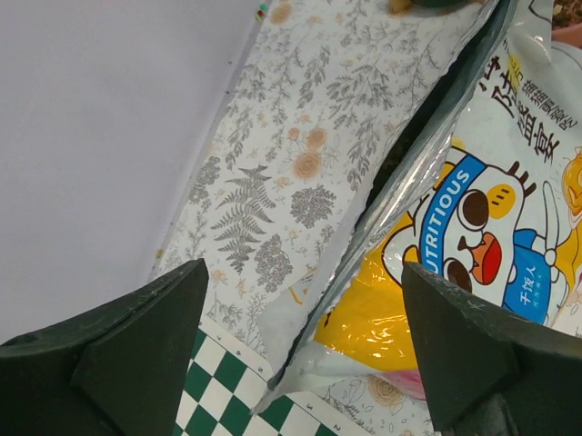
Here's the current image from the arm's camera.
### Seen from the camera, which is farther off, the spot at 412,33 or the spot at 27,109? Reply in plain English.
The spot at 412,33 sits farther back.

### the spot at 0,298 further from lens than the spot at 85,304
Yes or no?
no

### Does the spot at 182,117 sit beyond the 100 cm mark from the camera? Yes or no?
no

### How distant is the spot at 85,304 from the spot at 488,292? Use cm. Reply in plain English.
~49.8 cm

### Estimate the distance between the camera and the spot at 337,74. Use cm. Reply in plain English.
55.6 cm from the camera.

